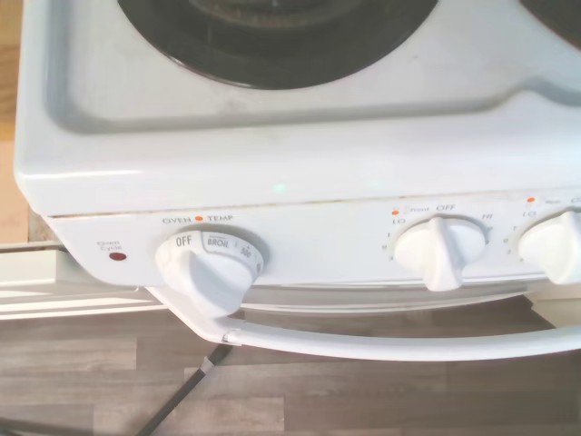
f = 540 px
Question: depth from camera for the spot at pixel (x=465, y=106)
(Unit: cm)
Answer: 27.4

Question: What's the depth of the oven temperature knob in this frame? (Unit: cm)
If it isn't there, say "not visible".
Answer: 29.1

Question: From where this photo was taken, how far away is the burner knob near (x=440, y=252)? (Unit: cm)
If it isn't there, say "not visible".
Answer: 29.0

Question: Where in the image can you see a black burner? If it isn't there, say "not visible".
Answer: (x=272, y=36)

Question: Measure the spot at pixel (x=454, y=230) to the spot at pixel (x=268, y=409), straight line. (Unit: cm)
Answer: 95.1

